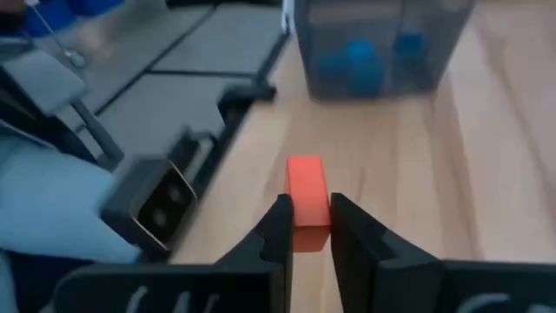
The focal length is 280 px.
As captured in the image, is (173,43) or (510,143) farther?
(173,43)

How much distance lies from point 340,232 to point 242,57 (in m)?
2.130

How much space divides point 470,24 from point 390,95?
0.180m

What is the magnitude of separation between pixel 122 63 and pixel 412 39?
8.850 ft

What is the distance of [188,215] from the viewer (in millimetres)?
191

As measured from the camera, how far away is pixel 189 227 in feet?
0.655

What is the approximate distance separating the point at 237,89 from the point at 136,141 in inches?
60.54

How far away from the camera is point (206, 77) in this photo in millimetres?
2010

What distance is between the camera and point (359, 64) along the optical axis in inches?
9.22

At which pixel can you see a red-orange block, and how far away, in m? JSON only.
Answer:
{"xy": [307, 196], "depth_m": 0.107}

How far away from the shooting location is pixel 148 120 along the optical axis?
68.86 inches

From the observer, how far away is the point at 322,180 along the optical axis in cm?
11.2

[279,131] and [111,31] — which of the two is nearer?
[279,131]

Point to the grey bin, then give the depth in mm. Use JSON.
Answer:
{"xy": [382, 43], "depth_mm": 220}

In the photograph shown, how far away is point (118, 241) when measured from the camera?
0.191 metres

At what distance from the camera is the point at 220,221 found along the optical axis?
0.654ft

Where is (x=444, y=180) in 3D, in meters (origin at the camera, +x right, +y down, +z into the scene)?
(0.115, 0.016, 0.195)

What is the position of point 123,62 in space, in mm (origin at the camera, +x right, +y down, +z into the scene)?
(-1345, -824, 2411)

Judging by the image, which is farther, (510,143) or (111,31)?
(111,31)
